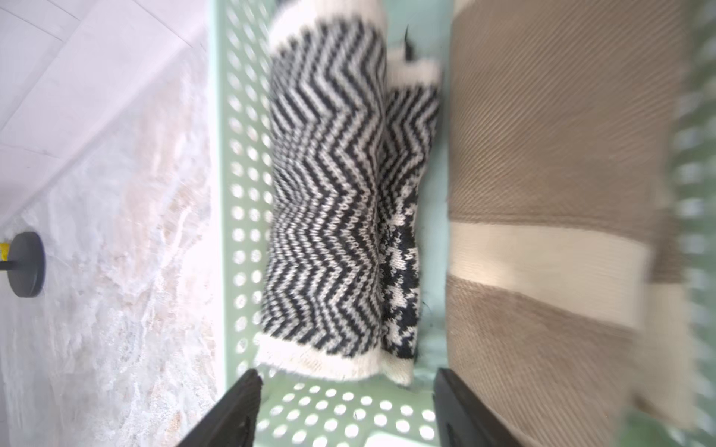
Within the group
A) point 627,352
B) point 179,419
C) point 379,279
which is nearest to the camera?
point 627,352

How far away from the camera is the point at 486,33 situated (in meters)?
0.124

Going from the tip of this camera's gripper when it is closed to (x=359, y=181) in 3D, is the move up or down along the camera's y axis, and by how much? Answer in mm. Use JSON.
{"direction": "up", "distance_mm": 77}

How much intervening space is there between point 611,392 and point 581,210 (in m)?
0.070

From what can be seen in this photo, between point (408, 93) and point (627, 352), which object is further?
point (408, 93)

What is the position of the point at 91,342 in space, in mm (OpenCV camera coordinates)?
(-424, 173, 407)

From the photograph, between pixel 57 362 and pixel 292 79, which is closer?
pixel 292 79

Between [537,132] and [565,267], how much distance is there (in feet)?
0.190

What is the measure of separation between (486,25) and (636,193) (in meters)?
0.096

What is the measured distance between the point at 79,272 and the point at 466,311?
1.976 feet

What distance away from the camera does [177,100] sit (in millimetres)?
331

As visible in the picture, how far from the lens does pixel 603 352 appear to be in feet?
0.336

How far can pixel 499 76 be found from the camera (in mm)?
122

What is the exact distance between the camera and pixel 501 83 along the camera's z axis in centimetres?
12.2

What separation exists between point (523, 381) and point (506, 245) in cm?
6.0

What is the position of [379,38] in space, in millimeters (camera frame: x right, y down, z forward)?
(17, -111, 156)

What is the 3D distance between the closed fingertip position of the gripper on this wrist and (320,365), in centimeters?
7.3

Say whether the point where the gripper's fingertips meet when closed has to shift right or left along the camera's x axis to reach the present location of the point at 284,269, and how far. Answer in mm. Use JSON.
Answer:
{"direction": "left", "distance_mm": 46}

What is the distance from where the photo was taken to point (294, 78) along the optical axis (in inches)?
6.35

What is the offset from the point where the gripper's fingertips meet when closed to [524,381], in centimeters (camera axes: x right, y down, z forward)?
(8.0, 1.5, 2.1)

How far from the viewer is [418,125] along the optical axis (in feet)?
0.583

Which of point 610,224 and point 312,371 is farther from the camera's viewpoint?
point 312,371

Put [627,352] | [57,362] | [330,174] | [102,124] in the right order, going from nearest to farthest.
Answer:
[627,352]
[330,174]
[102,124]
[57,362]

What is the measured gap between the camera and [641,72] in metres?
0.099

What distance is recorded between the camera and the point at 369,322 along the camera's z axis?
0.164 m

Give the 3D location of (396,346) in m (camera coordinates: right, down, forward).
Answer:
(0.033, 0.080, 0.184)

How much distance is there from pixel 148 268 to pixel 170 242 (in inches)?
2.26
